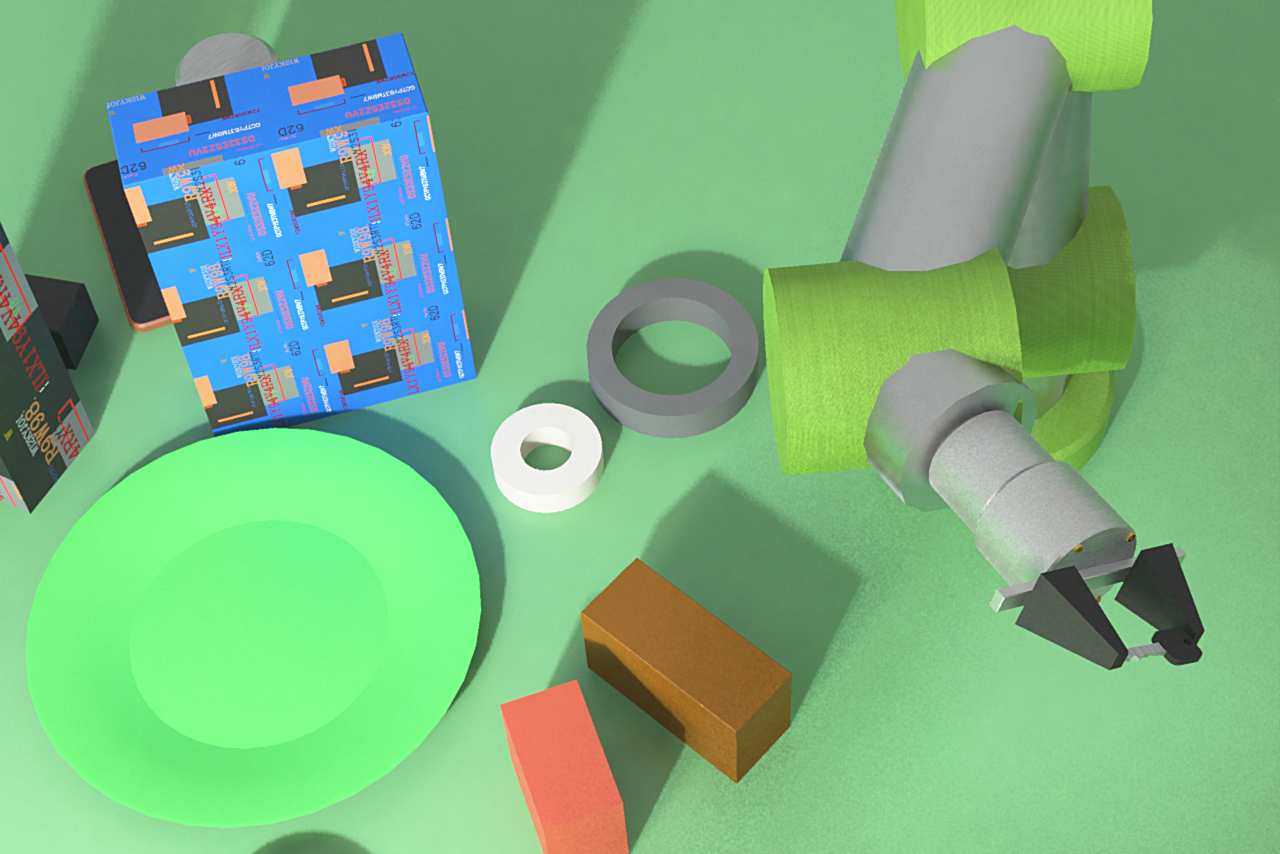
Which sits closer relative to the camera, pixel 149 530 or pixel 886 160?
pixel 886 160

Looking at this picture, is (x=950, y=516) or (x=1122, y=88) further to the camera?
(x=950, y=516)

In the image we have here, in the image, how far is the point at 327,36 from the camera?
1535mm

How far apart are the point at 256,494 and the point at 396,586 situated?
11.1cm

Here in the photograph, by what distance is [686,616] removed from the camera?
117.9 centimetres

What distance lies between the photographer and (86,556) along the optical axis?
1.27m

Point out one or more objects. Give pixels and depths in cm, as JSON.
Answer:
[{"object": "block", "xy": [564, 773], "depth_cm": 112.3}, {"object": "key", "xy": [1169, 647], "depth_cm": 96.6}]

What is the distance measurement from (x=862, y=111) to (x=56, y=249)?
1.814ft

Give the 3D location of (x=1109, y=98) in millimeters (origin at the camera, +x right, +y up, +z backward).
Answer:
(322, 225, -1469)

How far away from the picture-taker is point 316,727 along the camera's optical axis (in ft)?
4.00

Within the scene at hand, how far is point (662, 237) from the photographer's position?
141.6 cm

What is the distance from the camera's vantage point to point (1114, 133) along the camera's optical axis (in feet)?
4.76

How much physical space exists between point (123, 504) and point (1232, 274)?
28.05 inches

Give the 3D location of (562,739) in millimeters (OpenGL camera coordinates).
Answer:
(-41, -165, -1134)

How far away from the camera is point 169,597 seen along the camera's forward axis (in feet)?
4.17

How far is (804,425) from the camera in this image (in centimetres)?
104.8

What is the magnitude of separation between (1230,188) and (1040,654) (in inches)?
15.00

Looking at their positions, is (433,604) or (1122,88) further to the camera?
(433,604)
